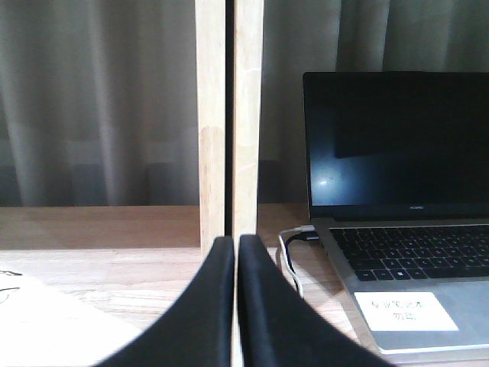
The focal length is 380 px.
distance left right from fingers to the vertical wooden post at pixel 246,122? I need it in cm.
right: 1.0 cm
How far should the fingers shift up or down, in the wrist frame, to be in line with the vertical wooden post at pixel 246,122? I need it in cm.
up: 0.6 cm
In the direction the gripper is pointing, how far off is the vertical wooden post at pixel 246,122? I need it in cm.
15.0 cm
